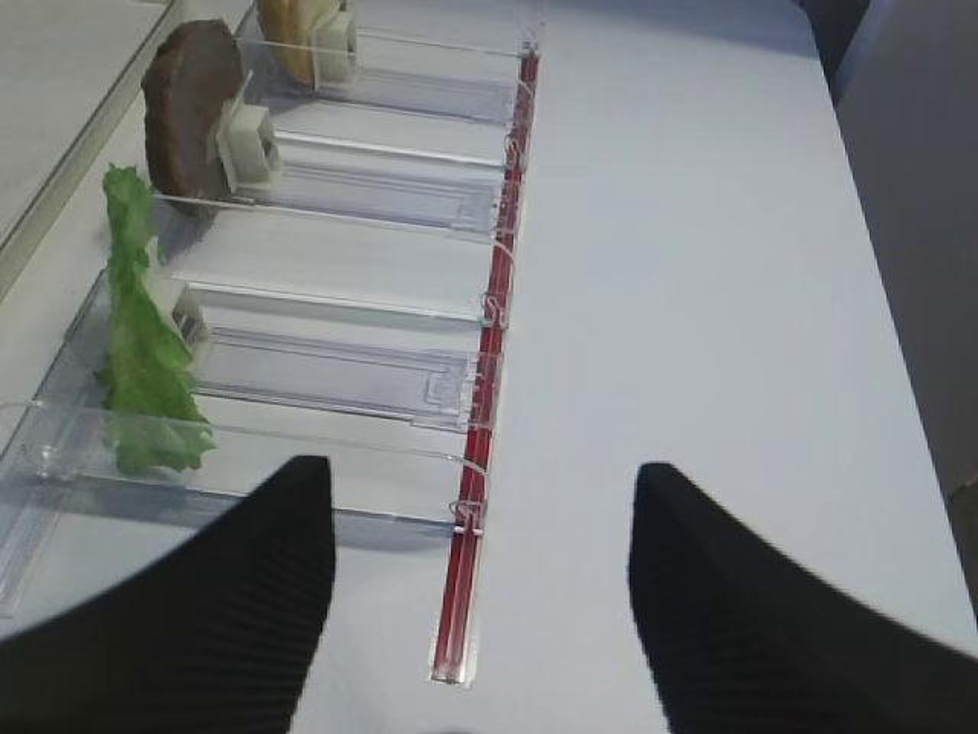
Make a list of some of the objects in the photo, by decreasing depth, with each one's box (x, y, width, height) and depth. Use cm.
- white plastic block: [310, 5, 48, 81]; 42.5 cm
- white plastic block: [217, 101, 64, 92]; 37.3 cm
- green lettuce leaf: [99, 165, 115, 308]; 26.1 cm

